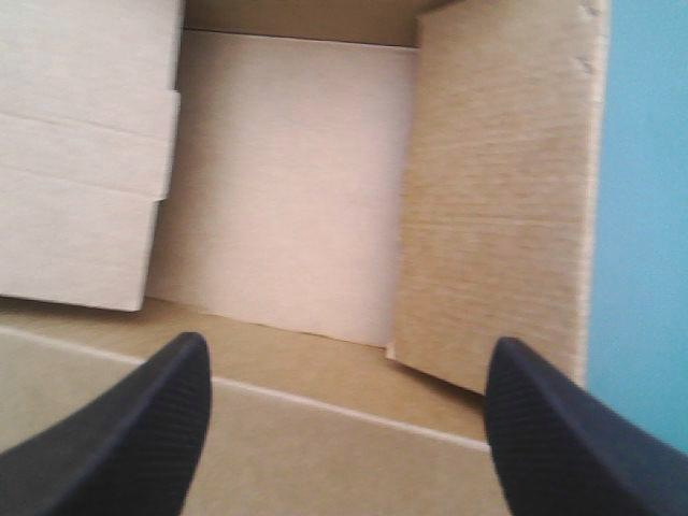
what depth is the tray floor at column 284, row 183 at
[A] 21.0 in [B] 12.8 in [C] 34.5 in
B
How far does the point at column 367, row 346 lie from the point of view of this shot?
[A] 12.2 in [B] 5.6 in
A
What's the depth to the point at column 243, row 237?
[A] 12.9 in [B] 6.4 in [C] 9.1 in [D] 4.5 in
A
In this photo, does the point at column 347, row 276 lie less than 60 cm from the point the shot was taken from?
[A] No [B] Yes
B
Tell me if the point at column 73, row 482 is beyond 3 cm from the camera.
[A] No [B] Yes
B
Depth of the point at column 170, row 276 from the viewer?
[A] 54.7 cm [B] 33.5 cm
B
